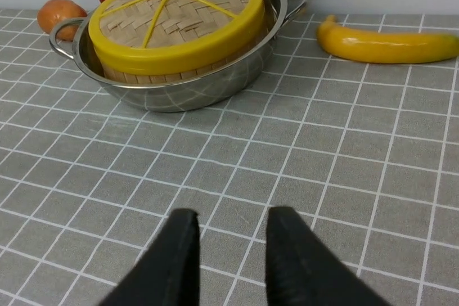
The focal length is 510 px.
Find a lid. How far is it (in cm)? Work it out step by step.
Location: (181, 19)
Endpoints: (91, 41), (262, 2)
Size in pixels = sqrt((262 - 91)**2 + (41 - 2)**2) = 175 px
Physical size ~ 21.1 cm
Depth = focal length * physical size / size in pixels = 510 * 21.1 / 175 = 61.5 cm
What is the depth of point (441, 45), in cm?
58.0
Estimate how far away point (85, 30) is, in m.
0.688
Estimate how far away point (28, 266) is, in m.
0.489
